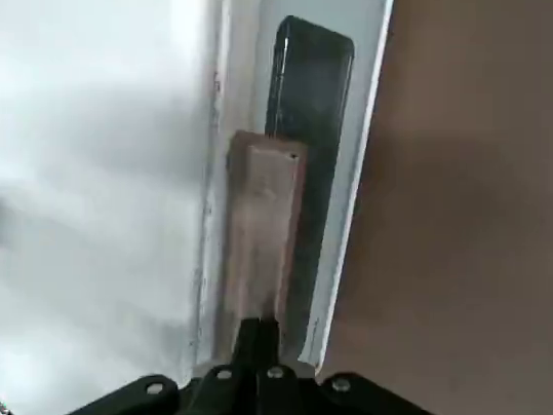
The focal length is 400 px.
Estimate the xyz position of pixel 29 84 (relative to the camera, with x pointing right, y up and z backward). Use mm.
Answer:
(-100, 50, -162)

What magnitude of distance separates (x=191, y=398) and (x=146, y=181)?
71 mm

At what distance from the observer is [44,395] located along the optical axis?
23.0cm

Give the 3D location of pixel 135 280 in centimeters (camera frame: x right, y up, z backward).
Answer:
(-5.4, -2.8, -15.4)

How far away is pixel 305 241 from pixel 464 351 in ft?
0.565

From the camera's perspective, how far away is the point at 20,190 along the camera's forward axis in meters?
0.185

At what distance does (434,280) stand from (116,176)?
0.790ft

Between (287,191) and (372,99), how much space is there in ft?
0.447

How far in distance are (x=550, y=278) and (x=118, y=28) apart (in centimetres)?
28.1

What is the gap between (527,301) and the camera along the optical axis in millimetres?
263

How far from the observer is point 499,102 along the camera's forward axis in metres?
0.247

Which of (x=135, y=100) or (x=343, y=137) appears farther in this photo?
(x=343, y=137)

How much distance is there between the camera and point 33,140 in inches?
6.67

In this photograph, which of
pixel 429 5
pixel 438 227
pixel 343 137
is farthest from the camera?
pixel 438 227

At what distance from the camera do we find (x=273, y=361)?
11.7 centimetres

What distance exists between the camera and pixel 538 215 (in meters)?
0.249

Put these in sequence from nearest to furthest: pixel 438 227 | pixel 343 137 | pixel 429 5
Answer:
pixel 343 137 → pixel 429 5 → pixel 438 227

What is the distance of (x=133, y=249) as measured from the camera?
150mm

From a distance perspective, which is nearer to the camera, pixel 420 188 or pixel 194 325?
pixel 194 325

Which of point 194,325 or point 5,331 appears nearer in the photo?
point 194,325

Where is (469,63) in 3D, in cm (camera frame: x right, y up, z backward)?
(12.6, 9.4, -25.2)

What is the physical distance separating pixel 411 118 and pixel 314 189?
0.386 feet

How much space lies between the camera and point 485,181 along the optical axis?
26.1 centimetres
